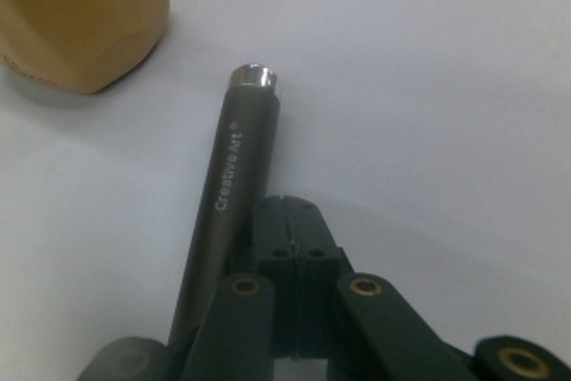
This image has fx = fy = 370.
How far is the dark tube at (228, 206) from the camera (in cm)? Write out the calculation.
True span ≈ 1.3 cm
Edges: (200, 200), (250, 212)
Span in pixels = √((250 - 200)² + (212 - 200)²) = 51 px
Distance from the camera = focal length × true span / span in pixels = 370 × 1.3 / 51 = 9.4 cm
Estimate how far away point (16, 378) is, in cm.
10.8
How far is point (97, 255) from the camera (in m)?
0.12
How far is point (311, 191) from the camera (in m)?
0.12
